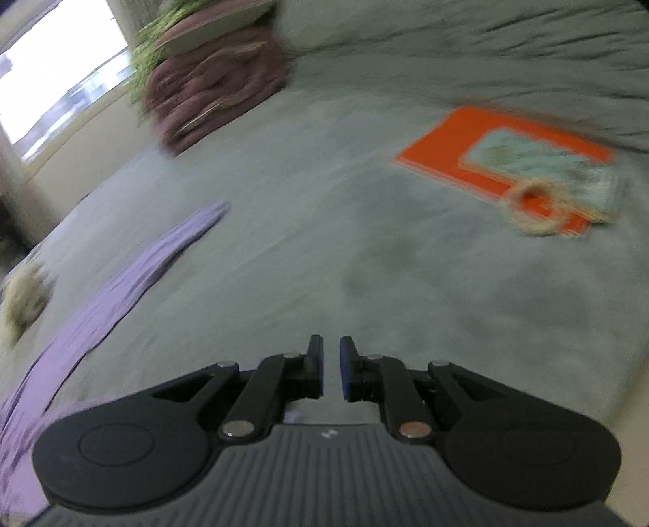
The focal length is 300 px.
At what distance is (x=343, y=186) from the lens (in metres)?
0.340

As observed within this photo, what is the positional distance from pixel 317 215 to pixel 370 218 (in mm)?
63

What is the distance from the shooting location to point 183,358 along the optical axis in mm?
243

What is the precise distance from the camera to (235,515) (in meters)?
0.033

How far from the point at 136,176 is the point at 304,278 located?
91.7 cm

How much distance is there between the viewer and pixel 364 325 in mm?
211

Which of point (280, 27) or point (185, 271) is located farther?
point (280, 27)

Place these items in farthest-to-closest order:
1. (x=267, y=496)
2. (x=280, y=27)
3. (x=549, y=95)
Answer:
(x=280, y=27), (x=549, y=95), (x=267, y=496)

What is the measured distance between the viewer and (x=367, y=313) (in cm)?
21.7

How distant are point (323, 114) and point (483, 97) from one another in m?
0.300

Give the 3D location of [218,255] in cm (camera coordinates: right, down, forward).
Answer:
(-12.6, -1.7, 33.5)

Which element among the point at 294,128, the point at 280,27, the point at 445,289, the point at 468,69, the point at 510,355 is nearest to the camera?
the point at 510,355

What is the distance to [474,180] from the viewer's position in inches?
10.69

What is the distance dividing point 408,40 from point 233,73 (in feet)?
1.987

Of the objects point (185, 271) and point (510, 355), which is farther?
point (185, 271)

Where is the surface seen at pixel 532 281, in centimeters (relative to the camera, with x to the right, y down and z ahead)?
(15.1, 0.8, 18.4)

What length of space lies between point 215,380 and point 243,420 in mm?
22

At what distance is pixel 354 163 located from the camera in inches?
14.52

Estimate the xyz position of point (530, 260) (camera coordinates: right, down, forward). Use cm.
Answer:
(15.8, -0.7, 19.5)

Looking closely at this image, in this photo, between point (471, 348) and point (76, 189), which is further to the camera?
point (76, 189)

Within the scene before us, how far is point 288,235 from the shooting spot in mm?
312

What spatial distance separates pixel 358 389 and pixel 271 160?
44.3 cm

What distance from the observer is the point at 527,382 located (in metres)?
0.141
